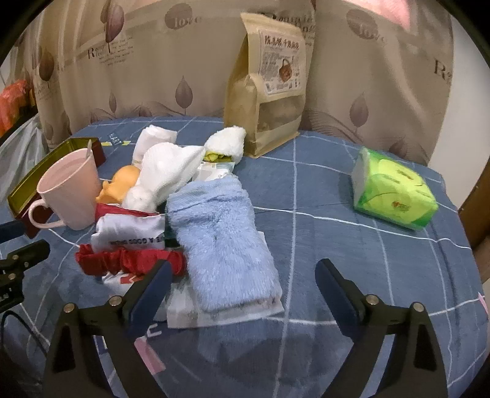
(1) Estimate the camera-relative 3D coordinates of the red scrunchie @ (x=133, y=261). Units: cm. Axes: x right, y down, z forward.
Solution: -8.5, 4.2, 12.4
